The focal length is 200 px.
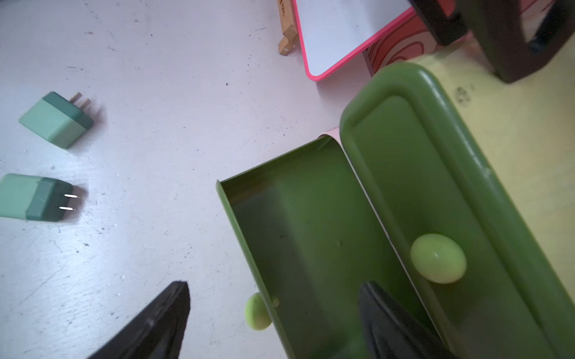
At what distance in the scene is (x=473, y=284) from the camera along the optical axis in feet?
0.358

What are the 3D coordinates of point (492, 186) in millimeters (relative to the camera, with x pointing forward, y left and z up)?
(88, -94, -3)

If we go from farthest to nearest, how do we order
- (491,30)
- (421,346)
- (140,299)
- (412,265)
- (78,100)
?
(78,100) → (140,299) → (412,265) → (491,30) → (421,346)

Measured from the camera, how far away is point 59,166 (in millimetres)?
232

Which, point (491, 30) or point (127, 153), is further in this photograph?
point (127, 153)

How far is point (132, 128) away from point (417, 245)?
0.324 m

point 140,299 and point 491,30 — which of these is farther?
point 140,299

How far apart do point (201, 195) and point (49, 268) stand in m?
0.163

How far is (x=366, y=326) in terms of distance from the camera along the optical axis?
3.71 inches

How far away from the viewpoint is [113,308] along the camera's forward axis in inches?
8.43

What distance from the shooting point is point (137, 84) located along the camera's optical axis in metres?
0.280

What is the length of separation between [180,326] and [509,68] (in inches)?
7.68

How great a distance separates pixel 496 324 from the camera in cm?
10.7

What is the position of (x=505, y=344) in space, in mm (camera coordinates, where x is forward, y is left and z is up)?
(107, -120, -82)

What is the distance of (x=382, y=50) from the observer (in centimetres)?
41.1

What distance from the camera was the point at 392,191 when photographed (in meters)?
0.131

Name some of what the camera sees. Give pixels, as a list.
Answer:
- pulled-out drawer (311,237)
